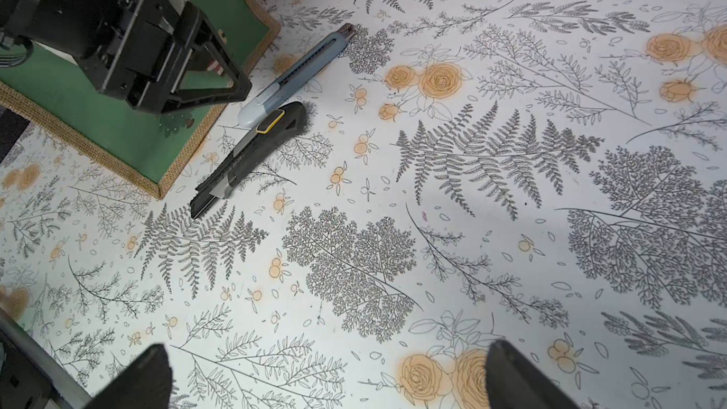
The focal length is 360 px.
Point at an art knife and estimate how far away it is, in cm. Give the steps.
Location: (331, 46)
Endpoints: (238, 125), (354, 27)
Apparent size = sqrt((354 - 238)^2 + (125 - 27)^2) = 152 px
Real size ≈ 16.9 cm
Distance = focal length * real size / apparent size = 360 * 16.9 / 152 = 40.0 cm
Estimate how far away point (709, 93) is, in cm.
26.2
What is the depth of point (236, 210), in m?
0.363
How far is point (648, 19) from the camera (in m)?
0.302
